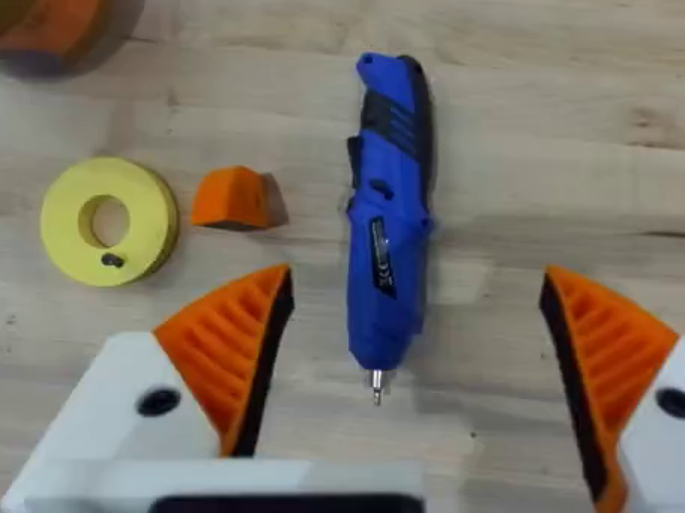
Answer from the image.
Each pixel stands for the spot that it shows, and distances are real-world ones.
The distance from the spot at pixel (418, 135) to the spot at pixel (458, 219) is 6.7 cm.
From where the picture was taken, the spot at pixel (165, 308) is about 40.7 cm away.
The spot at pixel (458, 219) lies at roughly 37.5 cm from the camera.
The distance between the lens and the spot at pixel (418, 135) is 34.6 cm.
